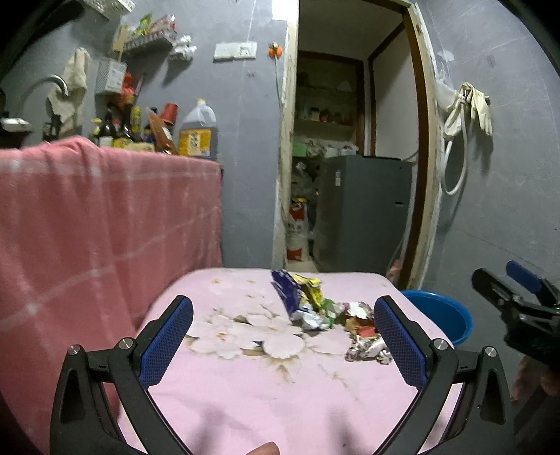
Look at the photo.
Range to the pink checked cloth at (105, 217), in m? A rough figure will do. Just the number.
0.18
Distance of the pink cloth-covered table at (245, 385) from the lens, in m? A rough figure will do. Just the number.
0.18
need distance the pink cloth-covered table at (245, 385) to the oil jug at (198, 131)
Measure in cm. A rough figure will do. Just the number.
72
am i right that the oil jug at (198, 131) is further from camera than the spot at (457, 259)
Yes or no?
no
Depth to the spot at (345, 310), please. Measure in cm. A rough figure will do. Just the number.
29
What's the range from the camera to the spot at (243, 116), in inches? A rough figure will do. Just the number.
28
